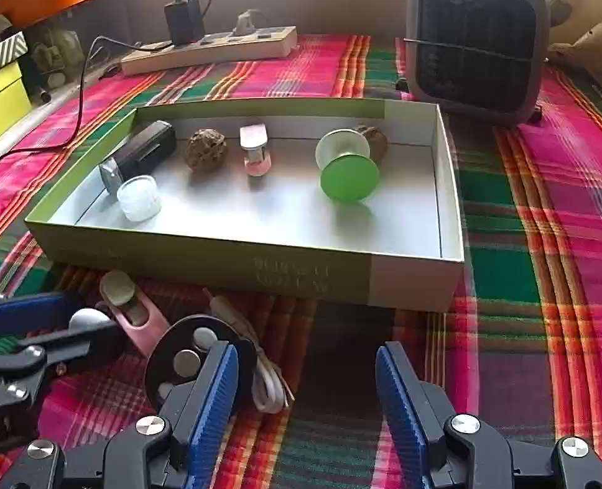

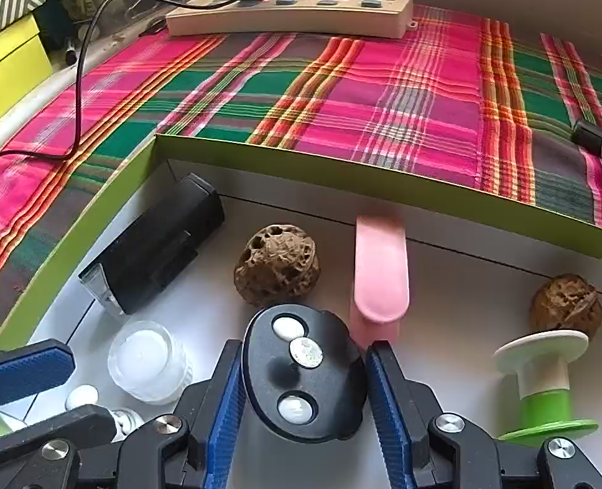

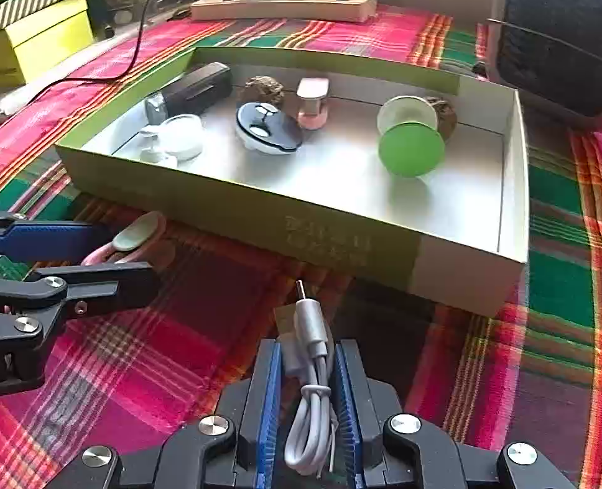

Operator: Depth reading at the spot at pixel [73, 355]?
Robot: 138mm
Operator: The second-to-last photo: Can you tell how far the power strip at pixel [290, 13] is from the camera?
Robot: 305mm
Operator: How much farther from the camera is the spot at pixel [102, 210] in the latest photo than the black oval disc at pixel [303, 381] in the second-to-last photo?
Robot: 91mm
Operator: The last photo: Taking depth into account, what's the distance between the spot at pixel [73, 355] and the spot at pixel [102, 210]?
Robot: 90mm
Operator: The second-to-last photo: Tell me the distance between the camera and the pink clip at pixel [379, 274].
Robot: 120mm
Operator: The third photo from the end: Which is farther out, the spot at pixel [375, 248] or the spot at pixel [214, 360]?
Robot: The spot at pixel [375, 248]
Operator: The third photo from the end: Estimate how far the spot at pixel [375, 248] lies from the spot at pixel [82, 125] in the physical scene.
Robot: 367mm
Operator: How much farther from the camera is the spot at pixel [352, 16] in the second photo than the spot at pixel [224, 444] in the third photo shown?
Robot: 213mm
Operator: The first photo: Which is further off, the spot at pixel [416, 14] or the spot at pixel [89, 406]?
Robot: The spot at pixel [416, 14]
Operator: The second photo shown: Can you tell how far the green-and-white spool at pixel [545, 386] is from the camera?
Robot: 89mm
